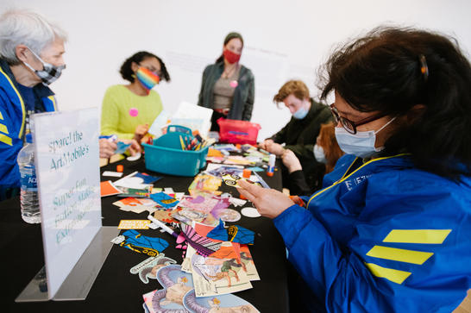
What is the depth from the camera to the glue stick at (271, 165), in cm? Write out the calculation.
Edges: (273, 154), (269, 176)
Actual span across the view ≈ 14.6 cm
Span in the image = √((273 - 269)² + (176 - 154)²) = 22 px
Focal length ≈ 230 px
Distance from the camera = focal length × actual span / span in the image = 230 × 14.6 / 22 = 152.6 cm
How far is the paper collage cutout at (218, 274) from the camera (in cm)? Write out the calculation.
Edges: (188, 245), (251, 287)
Actual span across the view ≈ 20.8 cm
Span in the image = √((251 - 188)² + (287 - 245)²) = 76 px
Distance from the camera = focal length × actual span / span in the image = 230 × 20.8 / 76 = 62.9 cm
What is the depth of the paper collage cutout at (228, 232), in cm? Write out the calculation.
Edges: (207, 233), (254, 242)
Actual span across the view ≈ 16.7 cm
Span in the image = √((254 - 207)² + (242 - 233)²) = 48 px
Distance from the camera = focal length × actual span / span in the image = 230 × 16.7 / 48 = 80.0 cm
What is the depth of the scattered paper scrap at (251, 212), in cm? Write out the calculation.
Edges: (240, 212), (260, 214)
Actual span across the view ≈ 8.6 cm
Span in the image = √((260 - 240)² + (214 - 212)²) = 20 px
Distance from the camera = focal length × actual span / span in the image = 230 × 8.6 / 20 = 98.9 cm
